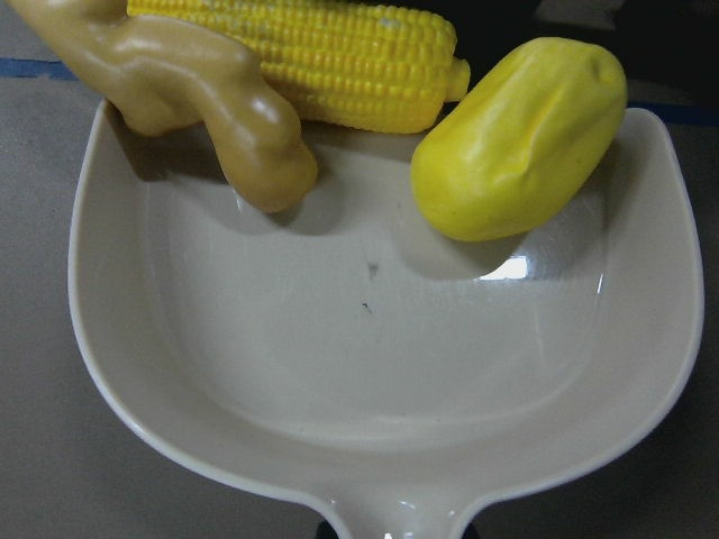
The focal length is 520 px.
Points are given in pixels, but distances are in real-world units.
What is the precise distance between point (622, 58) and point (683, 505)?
21.3cm

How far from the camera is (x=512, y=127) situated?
0.19m

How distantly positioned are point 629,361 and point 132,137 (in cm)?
23.1

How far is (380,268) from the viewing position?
23.5cm

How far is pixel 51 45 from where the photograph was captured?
19.7cm

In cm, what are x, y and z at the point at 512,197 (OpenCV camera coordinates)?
(5.7, -2.8, 19.3)

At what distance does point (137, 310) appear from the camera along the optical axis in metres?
0.22

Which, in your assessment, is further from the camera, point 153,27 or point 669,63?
point 669,63

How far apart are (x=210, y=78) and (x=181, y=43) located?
0.02 meters

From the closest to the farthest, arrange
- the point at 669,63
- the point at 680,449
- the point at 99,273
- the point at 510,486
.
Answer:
the point at 510,486, the point at 99,273, the point at 680,449, the point at 669,63

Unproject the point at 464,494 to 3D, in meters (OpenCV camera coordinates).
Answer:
(0.035, 0.074, 0.173)

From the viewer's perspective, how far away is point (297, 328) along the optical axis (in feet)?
0.75

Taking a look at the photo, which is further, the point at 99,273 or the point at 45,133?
the point at 45,133

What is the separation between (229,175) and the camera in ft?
0.68

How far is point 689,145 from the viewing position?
0.26m

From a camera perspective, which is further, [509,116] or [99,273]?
[99,273]

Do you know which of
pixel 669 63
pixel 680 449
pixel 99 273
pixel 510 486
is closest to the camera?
pixel 510 486

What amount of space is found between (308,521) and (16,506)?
12.0cm

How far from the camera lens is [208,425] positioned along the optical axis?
0.21m

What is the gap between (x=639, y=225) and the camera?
0.741ft

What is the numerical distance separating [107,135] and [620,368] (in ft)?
0.77

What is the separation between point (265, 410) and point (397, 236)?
96 millimetres

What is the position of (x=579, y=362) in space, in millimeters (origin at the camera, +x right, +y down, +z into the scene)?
(95, 39, 226)
